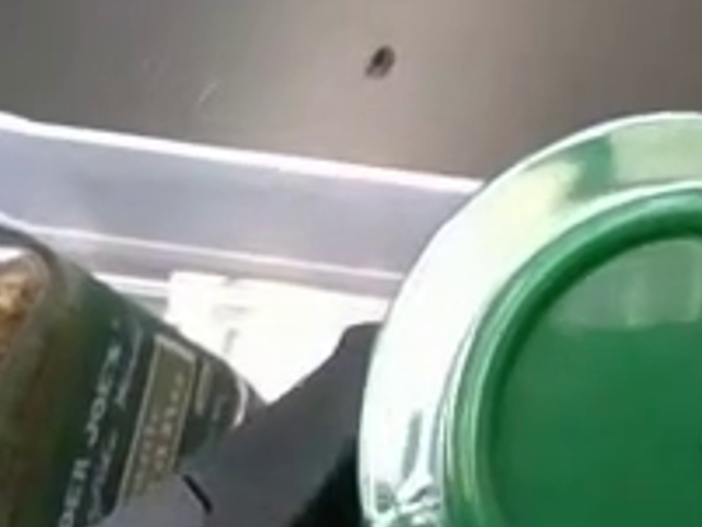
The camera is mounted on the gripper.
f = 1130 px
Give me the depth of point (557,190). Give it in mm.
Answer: 76 millimeters
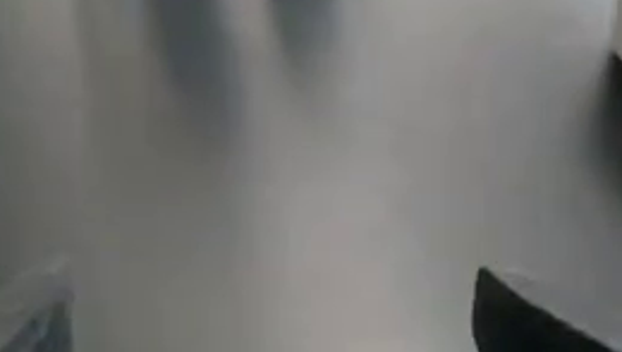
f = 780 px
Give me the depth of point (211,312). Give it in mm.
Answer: 263 millimeters
